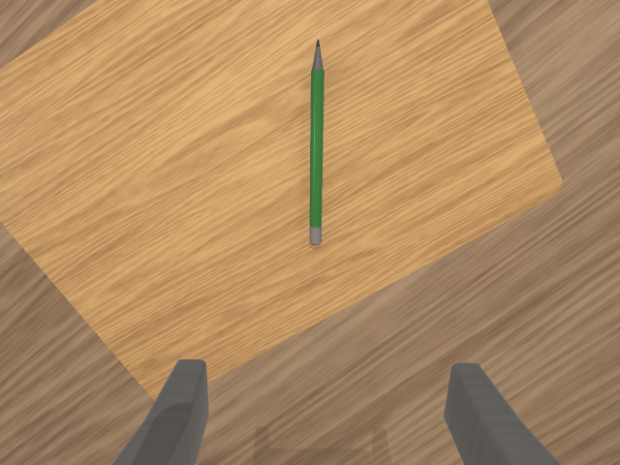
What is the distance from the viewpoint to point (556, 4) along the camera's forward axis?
262mm

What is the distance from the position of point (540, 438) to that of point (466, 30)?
31.1cm

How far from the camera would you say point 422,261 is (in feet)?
1.015

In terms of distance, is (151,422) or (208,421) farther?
(208,421)

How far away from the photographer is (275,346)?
1.074 ft

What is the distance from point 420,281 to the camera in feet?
1.032

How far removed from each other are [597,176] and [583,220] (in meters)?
0.030

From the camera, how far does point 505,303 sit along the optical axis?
0.322 meters

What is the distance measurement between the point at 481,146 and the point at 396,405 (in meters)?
0.201

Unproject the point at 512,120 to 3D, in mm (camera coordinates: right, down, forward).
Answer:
(126, -70, 281)

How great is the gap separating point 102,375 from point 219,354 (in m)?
0.088

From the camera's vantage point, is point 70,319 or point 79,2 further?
point 70,319

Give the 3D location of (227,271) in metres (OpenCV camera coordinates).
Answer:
(-0.056, 0.027, 0.308)

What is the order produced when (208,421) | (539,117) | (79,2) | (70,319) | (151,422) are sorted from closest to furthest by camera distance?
1. (151,422)
2. (79,2)
3. (539,117)
4. (70,319)
5. (208,421)

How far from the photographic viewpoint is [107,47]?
262 mm

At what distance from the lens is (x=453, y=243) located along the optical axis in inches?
12.05

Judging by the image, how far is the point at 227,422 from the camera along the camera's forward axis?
34.7 cm
